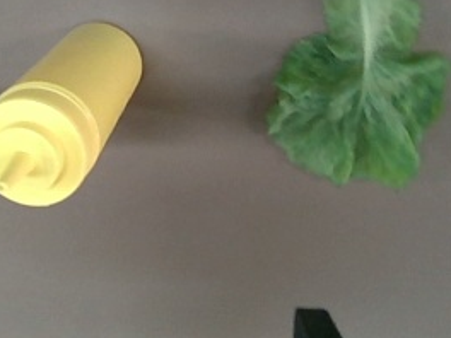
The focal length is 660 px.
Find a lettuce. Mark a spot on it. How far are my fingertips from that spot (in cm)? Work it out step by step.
Where the fingertips would meet: at (105, 321), depth: about 16.4 cm
Lettuce: at (361, 81), depth: about 44.3 cm
Ahead = object depth - fingertip depth = 44.3 - 16.4 = 27.9 cm
Right of the fingertips: about 15.3 cm
Down from the fingertips: about -6.0 cm
Straight-line distance = sqrt(ahead^2 + right^2 + down^2) = sqrt(27.9^2 + 15.3^2 + (-6.0)^2) = 32.4 cm
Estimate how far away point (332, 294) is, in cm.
52.3
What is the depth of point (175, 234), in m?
0.532
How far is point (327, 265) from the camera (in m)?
0.516
